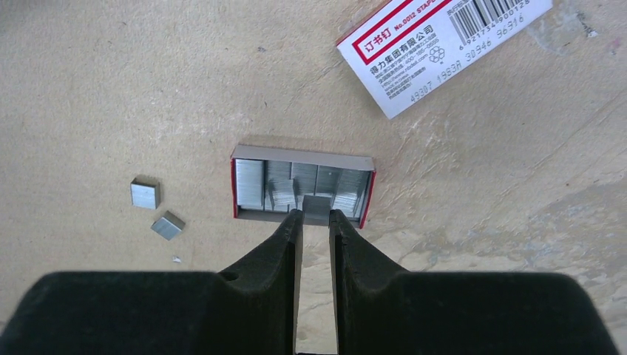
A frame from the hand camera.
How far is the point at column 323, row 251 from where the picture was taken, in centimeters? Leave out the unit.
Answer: 19.5
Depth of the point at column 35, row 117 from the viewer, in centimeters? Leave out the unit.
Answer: 15.0
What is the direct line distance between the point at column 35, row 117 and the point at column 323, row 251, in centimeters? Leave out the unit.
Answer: 16.1
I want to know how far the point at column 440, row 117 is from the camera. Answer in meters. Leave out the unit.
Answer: 0.148
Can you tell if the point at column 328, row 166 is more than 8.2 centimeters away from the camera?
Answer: Yes.
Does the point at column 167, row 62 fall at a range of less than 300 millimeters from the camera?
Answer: Yes.
